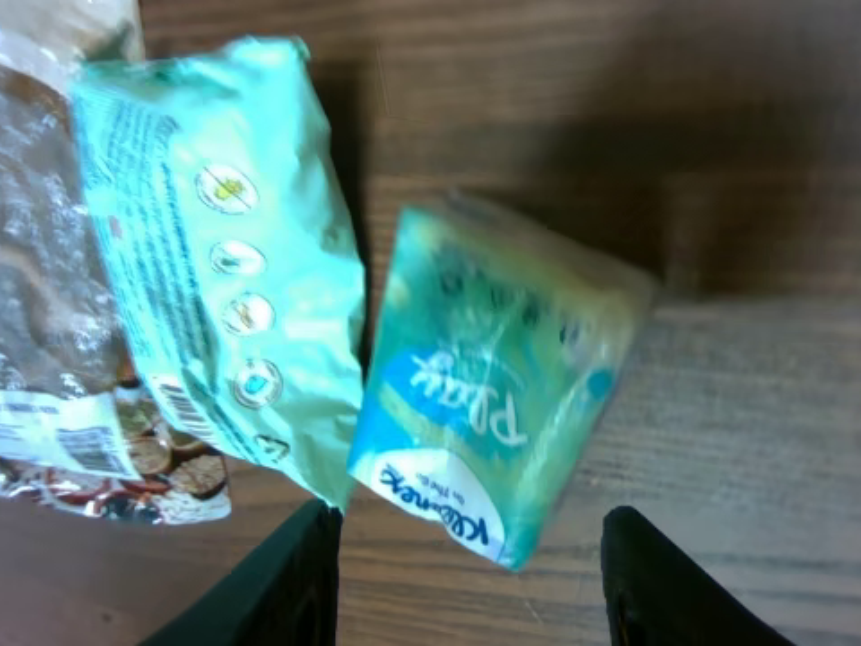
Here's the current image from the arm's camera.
Q: Which way, right or left, would the teal Play packet located at x=515, y=311 travel in the picture if someone kicked it straight away from the mint-green snack packet located at x=212, y=194?
A: right
Q: If someone pokes the left side of the teal Play packet located at x=515, y=311 from the camera's perspective, does it slide closer or farther with respect to the mint-green snack packet located at x=212, y=194?
A: farther
